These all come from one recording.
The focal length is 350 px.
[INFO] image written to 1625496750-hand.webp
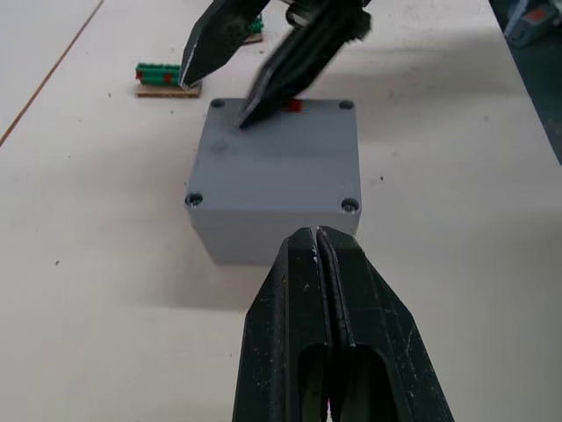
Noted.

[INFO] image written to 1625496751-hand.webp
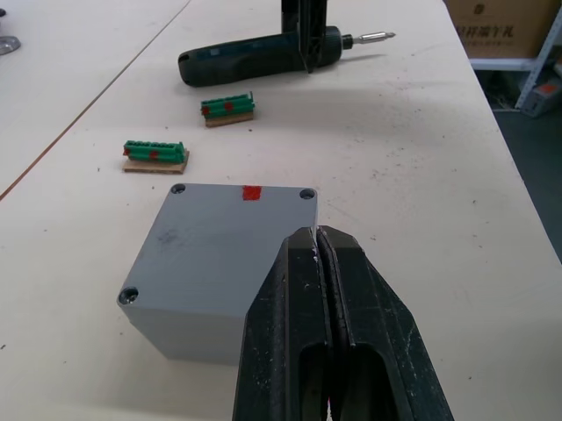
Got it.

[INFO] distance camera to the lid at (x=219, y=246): 0.15 metres
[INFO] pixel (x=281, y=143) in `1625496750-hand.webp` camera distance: 0.16 metres
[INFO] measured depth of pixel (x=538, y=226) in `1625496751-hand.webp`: 0.22 metres
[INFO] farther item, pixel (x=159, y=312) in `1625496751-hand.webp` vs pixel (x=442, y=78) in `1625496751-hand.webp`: Pixel (x=442, y=78) in `1625496751-hand.webp`
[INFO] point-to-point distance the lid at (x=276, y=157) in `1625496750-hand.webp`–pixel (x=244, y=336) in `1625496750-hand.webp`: 0.11 metres
